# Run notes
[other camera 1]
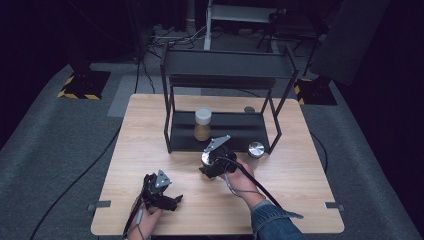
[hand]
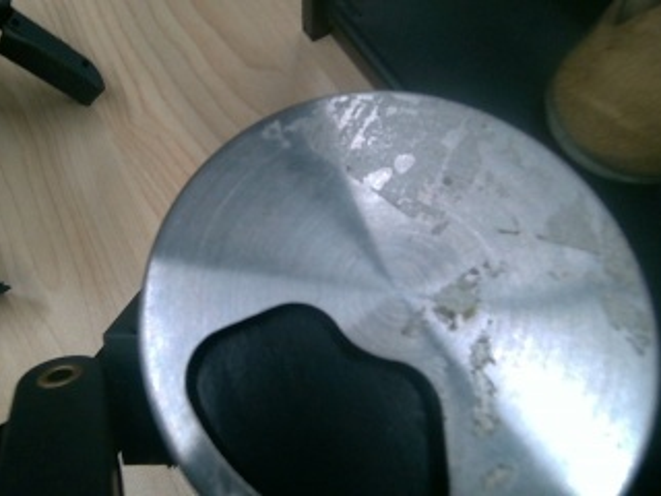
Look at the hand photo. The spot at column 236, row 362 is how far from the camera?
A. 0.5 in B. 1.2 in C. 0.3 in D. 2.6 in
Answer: D. 2.6 in
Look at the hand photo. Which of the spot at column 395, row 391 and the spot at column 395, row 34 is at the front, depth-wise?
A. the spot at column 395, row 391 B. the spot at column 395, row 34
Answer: A. the spot at column 395, row 391
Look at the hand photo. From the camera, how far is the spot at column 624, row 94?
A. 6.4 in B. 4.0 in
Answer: A. 6.4 in
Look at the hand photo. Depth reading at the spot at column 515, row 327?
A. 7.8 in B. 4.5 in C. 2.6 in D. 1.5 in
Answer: C. 2.6 in
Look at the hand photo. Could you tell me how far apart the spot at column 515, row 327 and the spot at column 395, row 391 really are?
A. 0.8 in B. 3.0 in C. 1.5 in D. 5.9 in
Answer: A. 0.8 in
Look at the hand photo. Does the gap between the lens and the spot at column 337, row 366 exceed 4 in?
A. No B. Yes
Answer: A. No
